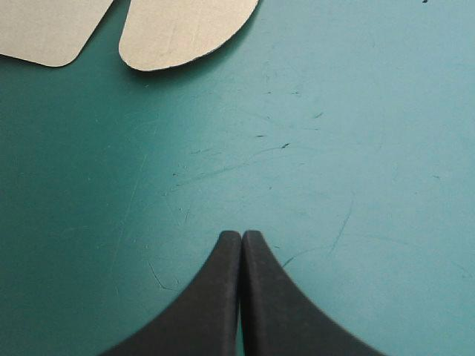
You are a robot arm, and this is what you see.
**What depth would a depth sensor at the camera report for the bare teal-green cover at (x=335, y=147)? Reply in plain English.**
254 millimetres, roughly.

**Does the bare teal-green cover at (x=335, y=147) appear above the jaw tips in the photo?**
Yes.

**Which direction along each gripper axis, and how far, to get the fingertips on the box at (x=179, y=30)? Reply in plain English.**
Roughly 44 millimetres to the left, 67 millimetres up and 185 millimetres forward.

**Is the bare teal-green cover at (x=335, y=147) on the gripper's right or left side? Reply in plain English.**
Right, I think.

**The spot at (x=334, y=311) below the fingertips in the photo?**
Yes.

